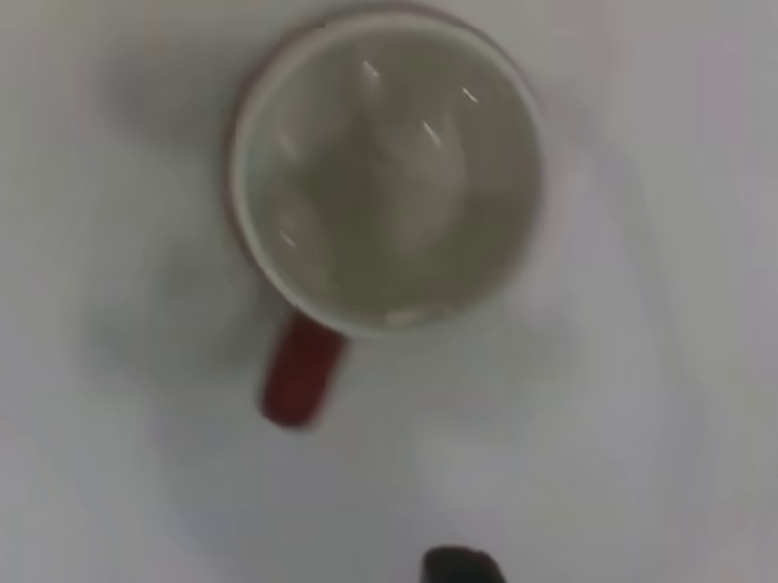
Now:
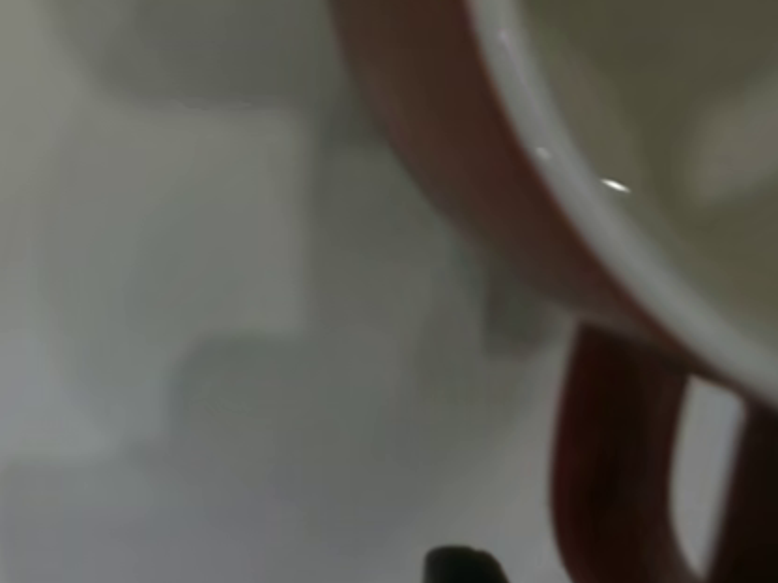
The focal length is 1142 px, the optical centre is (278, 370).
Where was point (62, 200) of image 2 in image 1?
[77, 239]
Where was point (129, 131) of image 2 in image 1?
[115, 218]
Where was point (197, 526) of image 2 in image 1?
[94, 404]
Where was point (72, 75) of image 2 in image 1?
[97, 188]
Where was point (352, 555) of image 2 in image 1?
[163, 437]
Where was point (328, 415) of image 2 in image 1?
[168, 367]
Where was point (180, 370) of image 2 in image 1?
[107, 329]
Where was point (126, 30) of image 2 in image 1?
[126, 176]
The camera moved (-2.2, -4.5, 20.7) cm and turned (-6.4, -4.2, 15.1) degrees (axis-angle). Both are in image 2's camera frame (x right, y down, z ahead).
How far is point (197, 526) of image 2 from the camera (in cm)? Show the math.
Same point in image 1: (94, 404)
Lens distortion: small
Corrected for the turn = (94, 404) rotated by (6.4, 4.2, -15.1) degrees = (176, 313)
Shift in y = 313 - 526 = -213 px
Pixels from centre = 313 - 370 = -57 px
Depth = (focal length × move down - pixels from centre × move ahead) / shift = (1142 × (-4.5) - (-57) × 20.7) / (-213) = (-5139 - (-1179.9)) / (-213) = -3959.1 / (-213) = 18.6 cm
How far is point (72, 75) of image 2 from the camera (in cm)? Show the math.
Same point in image 1: (97, 188)
Lens distortion: small
Corrected for the turn = (97, 188) rotated by (6.4, 4.2, -15.1) degrees = (120, 102)
Shift in x = 120 - 72 = 48 px
Pixels from centre = 120 - 278 = -158 px
Depth = (focal length × move right - pixels from centre × move ahead) / shift = (1142 × (-2.2) - (-158) × 20.7) / 48 = (-2512.4 - (-3270.6)) / 48 = 758.2 / 48 = 15.8 cm
